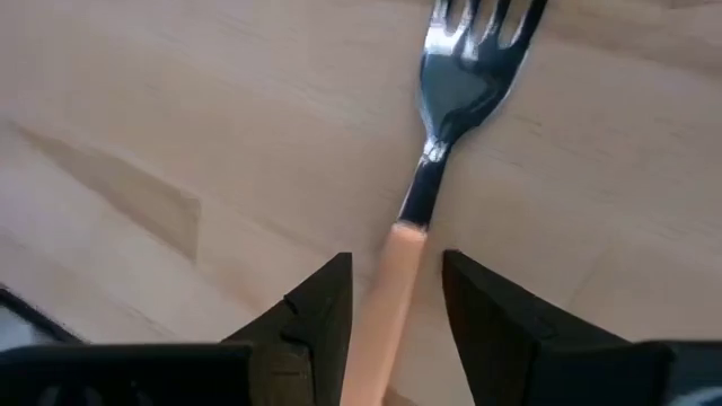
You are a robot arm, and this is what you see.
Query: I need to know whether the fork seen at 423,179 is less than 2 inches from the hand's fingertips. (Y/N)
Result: Y
